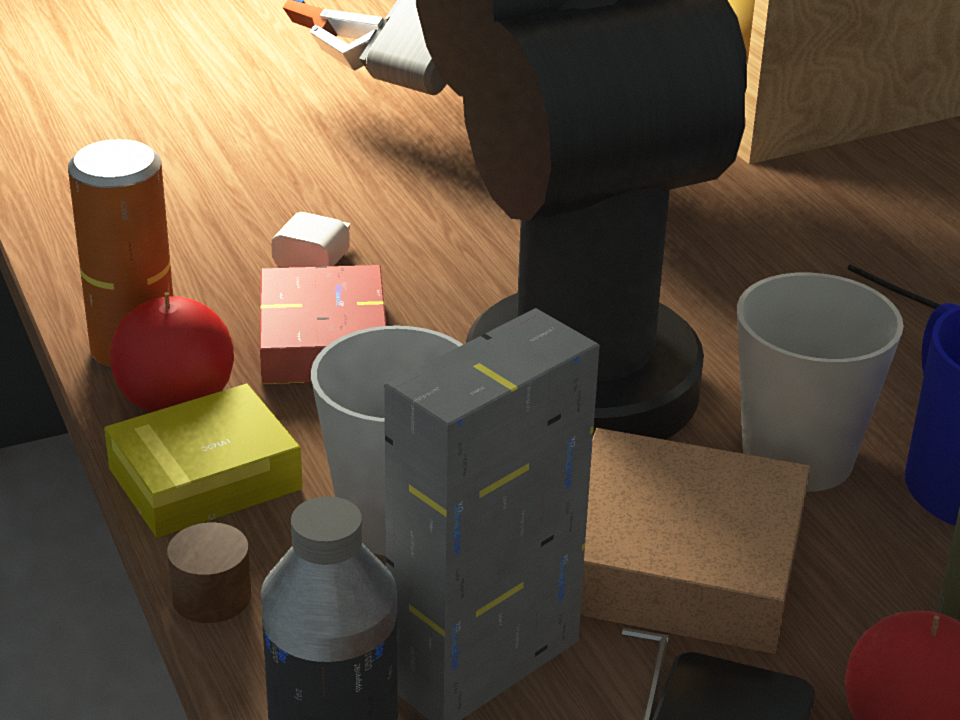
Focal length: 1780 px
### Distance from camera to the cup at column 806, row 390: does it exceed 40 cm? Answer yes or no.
Yes

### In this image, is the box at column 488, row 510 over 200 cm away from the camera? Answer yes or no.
No

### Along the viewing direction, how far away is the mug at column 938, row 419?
96 cm

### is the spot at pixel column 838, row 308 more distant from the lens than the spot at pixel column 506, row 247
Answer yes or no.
No

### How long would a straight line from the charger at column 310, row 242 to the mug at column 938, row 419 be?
43 cm

